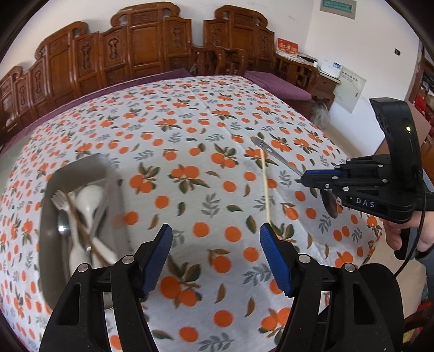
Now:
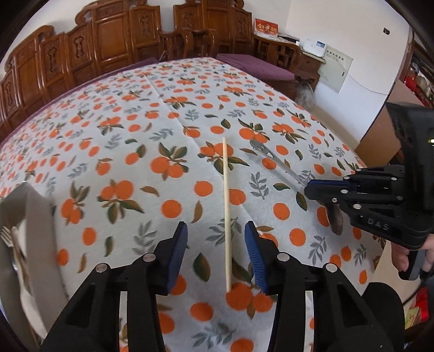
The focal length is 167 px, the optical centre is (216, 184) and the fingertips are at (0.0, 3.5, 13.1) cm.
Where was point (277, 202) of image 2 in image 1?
[297, 190]
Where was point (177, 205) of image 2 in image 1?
[233, 185]
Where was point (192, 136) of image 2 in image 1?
[239, 142]
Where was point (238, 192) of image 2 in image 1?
[272, 181]
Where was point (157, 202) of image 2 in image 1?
[219, 181]
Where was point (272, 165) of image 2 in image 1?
[293, 167]
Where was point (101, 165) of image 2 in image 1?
[167, 153]
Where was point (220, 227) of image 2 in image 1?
[261, 200]
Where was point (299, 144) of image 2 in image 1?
[312, 154]
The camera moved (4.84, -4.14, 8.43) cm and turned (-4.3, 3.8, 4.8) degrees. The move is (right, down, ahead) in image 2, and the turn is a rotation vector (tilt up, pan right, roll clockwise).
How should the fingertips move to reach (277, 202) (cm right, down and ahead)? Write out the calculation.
Match in image 1: (297, 190)
Lens distortion: small
Without the rotation = (297, 190) rotated by (4.3, -3.8, -4.8) degrees = (284, 171)
Parallax in y = 171 - 202 = -31 px
Pixels from centre = 171 - 184 = -13 px
Depth = (focal length · move down - pixels from centre · move ahead) / parallax = (167 · (-4.14) - (-13) · 8.43) / (-31) = (-691.38 - (-109.59)) / (-31) = -581.79 / (-31) = 18.8 cm
Right of the camera ≈ 7.1 cm
Down from the camera ≈ 2.2 cm
Offset = (right, down, depth) - fingertips = (7.1, 2.2, 18.8) - (0.0, 3.5, 13.1) = (7.1, -1.3, 5.7) cm
Between the fingers? no
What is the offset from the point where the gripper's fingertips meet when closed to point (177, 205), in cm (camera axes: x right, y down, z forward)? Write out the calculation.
Match in image 1: (233, 185)
Lens distortion: small
Without the rotation = (233, 185) rotated by (4.3, -3.8, -4.8) degrees = (221, 172)
Parallax in x = 221 - 177 = 44 px
Pixels from centre = 221 - 216 = 5 px
Depth = (focal length · move right - pixels from centre · move ahead) / parallax = (167 · 4.84 - 5 · 8.43) / 44 = (808.28 - 42.15) / 44 = 766.13 / 44 = 17.4 cm
Right of the camera ≈ -4.2 cm
Down from the camera ≈ 2.3 cm
Offset = (right, down, depth) - fingertips = (-4.2, 2.3, 17.4) - (0.0, 3.5, 13.1) = (-4.2, -1.2, 4.3) cm
Between the fingers? no
